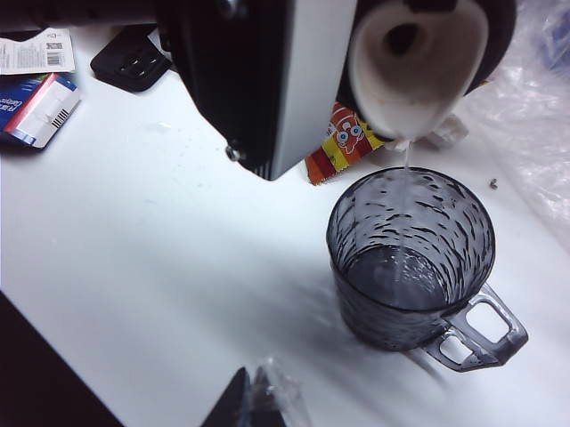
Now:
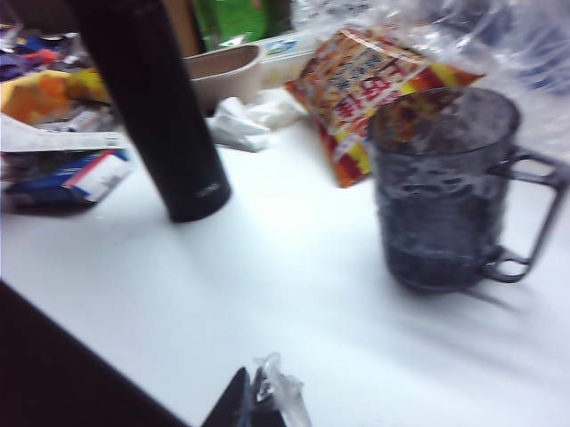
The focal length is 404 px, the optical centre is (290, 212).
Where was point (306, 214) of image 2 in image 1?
[272, 216]
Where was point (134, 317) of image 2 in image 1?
[94, 322]
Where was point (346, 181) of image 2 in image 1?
[316, 178]
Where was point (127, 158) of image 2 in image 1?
[75, 86]
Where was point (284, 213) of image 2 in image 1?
[249, 208]
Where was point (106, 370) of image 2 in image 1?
[71, 381]
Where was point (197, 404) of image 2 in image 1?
out of view
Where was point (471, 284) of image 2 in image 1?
[413, 348]
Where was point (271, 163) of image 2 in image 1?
hidden
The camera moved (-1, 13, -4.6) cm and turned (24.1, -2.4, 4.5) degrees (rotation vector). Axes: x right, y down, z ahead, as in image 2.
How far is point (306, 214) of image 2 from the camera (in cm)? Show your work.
In image 1: (272, 216)
Lens distortion: small
With the camera's turn undone = (272, 216) rotated by (-24.1, 2.4, -4.5) degrees = (296, 398)
Shift in y = 398 − 214 = 184 px
Pixels from centre = 398 − 212 = 186 px
Depth = (focal length × move down − pixels from centre × move ahead) ÷ shift = (404 × 13 − 186 × (-4.6)) ÷ 184 = (5252 − (-855.6)) ÷ 184 = 6107.6 ÷ 184 = 33.2 cm
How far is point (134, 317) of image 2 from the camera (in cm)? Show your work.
In image 1: (94, 322)
Lens distortion: small
With the camera's turn undone = (94, 322) rotated by (-24.1, 2.4, -4.5) degrees = (87, 558)
Shift in y = 558 − 317 = 241 px
Pixels from centre = 558 − 212 = 346 px
Depth = (focal length × move down − pixels from centre × move ahead) ÷ shift = (404 × 13 − 346 × (-4.6)) ÷ 241 = (5252 − (-1591.6)) ÷ 241 = 6843.6 ÷ 241 = 28.4 cm
